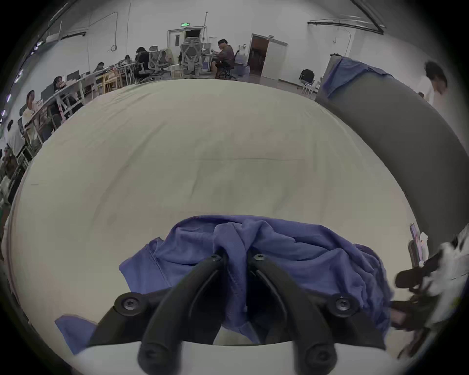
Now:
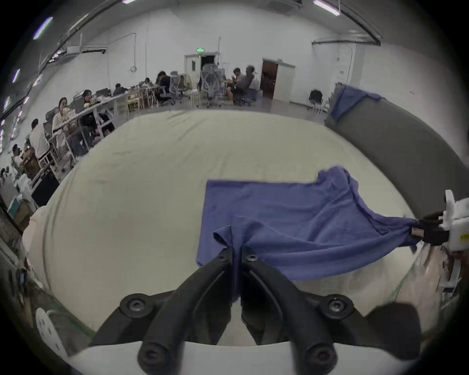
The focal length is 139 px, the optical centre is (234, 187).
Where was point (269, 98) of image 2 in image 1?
[257, 76]
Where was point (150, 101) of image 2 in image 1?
[128, 80]
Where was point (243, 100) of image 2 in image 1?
[229, 75]
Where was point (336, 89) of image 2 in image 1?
[331, 60]
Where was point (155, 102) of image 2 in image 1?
[133, 80]
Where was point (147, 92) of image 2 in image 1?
[125, 70]
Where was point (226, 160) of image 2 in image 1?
[148, 141]
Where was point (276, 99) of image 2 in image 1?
[265, 77]
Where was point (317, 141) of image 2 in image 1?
[305, 114]
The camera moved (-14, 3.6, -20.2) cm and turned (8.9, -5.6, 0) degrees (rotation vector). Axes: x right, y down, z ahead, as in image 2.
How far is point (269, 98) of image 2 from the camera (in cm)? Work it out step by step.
In image 1: (257, 76)
Lens distortion: too large to triangulate
Estimated depth: about 595.5 cm
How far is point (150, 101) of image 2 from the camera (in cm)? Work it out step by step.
In image 1: (128, 80)
Lens distortion: too large to triangulate
Estimated depth: about 359.5 cm
